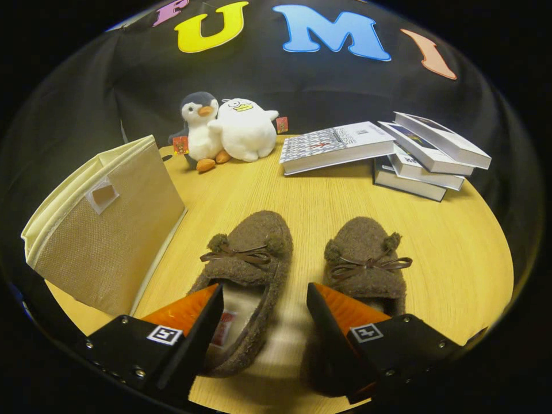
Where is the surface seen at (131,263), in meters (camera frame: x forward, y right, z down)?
(0.192, -0.198, 0.087)

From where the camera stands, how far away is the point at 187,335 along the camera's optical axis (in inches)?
2.53

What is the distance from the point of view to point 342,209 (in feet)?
0.953

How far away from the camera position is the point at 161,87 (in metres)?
0.517

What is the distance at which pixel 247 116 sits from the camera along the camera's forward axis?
1.327 ft

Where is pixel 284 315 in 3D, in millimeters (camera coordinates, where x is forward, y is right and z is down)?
(173, 11, 135)

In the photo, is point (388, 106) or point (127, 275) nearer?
point (127, 275)

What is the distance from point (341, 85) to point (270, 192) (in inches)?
18.39

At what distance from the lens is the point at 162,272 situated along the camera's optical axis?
236 millimetres

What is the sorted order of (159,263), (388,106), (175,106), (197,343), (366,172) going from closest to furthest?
(197,343)
(159,263)
(366,172)
(388,106)
(175,106)

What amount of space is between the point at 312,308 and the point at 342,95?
2.059ft

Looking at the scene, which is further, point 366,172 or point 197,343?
point 366,172

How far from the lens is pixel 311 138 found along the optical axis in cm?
43.2

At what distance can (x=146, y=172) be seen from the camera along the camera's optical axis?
22.2cm

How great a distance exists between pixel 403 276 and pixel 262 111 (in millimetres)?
505

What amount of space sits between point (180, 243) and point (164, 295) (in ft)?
0.350

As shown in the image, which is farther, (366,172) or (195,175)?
(195,175)

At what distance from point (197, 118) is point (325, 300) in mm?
469

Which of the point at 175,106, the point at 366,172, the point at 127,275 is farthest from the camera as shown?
the point at 175,106

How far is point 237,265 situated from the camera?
6.02 inches

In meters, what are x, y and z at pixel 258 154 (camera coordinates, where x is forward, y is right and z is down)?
(0.467, -0.044, -0.154)

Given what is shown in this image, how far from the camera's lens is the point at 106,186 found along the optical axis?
0.499 ft

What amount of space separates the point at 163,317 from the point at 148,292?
0.195 meters
